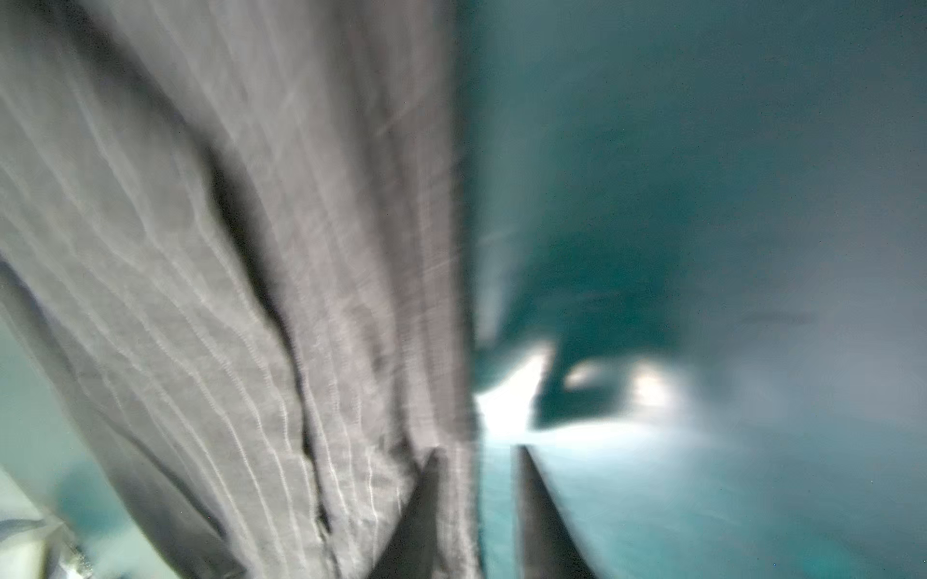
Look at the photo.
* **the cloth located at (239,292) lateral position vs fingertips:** left by 3 inches
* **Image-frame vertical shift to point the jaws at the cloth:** up
